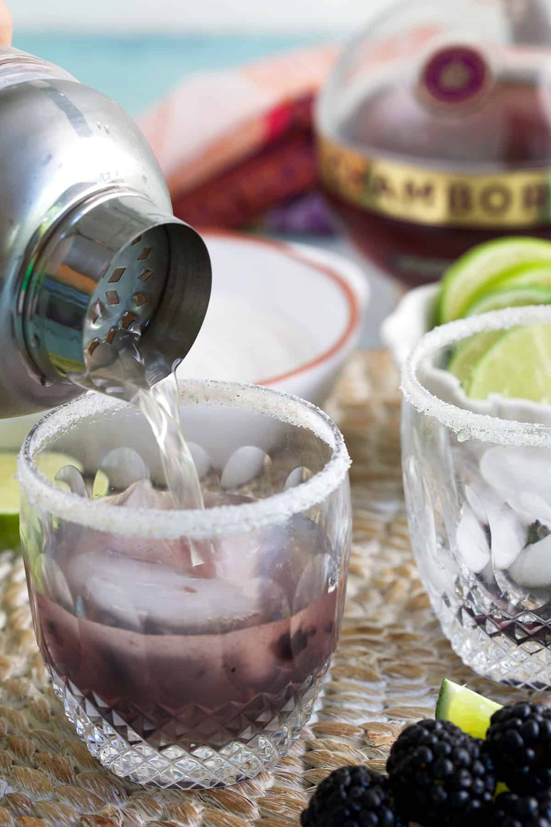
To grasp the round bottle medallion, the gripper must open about 28 mm.
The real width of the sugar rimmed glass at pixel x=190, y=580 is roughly 78 mm.
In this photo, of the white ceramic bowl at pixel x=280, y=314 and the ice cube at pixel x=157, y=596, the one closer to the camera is the ice cube.
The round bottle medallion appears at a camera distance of 660 mm.
